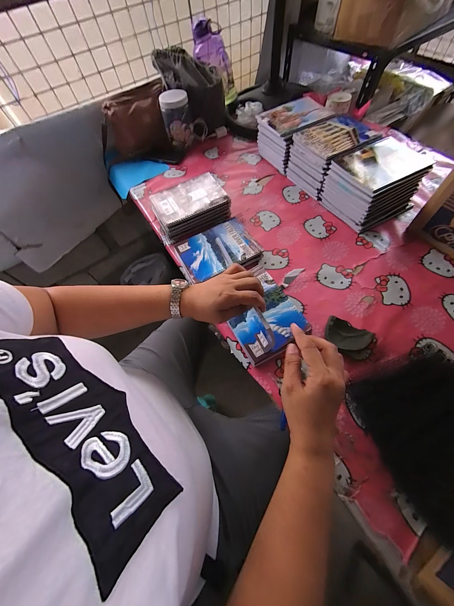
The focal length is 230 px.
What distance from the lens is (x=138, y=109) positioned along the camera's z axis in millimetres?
802

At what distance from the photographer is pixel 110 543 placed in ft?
0.47

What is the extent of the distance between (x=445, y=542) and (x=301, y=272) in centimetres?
50.0

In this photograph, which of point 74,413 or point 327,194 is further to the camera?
point 327,194

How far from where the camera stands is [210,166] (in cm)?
81.4

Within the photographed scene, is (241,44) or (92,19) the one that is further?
(241,44)

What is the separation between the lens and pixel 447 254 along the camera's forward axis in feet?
1.81

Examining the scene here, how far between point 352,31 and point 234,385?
4.780ft

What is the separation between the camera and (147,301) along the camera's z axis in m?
0.36

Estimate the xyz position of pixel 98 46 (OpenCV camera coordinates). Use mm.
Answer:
(-413, -821, 730)

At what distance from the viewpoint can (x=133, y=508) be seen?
6.60 inches

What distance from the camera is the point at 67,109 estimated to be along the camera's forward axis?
0.78m

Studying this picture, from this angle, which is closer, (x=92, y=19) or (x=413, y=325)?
(x=413, y=325)

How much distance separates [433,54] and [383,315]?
166.2 cm

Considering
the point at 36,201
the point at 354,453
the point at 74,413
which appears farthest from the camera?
the point at 36,201

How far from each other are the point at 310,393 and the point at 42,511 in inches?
9.65

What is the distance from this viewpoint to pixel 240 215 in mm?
676

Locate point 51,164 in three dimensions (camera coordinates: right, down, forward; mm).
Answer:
(-662, -522, 858)

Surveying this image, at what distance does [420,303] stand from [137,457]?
61.4 cm

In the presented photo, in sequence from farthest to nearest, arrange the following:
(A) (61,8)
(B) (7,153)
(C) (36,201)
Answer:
(C) (36,201), (B) (7,153), (A) (61,8)

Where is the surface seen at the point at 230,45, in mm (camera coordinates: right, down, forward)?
(15, -1086, 961)

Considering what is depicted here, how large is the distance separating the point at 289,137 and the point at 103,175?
75.2 centimetres

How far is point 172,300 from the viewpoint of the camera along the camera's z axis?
36.1 cm
